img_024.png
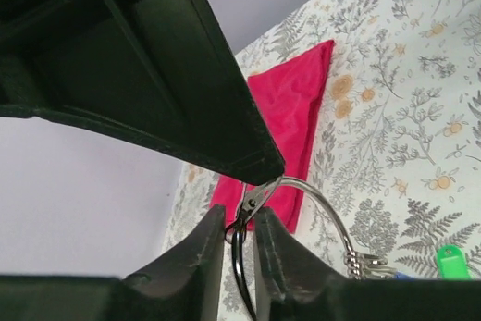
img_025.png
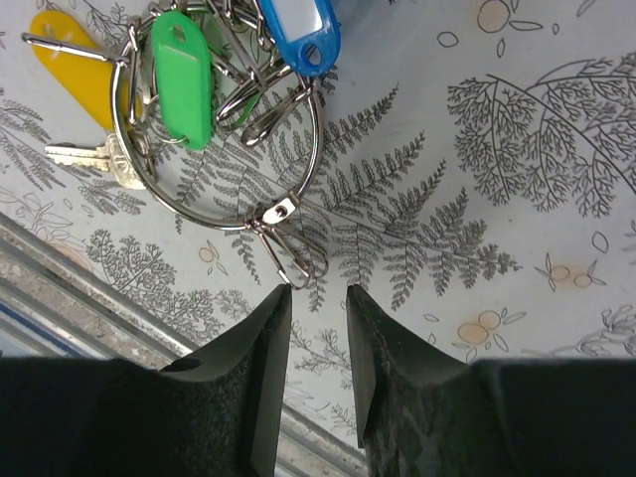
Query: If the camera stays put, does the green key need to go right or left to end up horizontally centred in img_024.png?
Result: left
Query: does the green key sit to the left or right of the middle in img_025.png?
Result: left
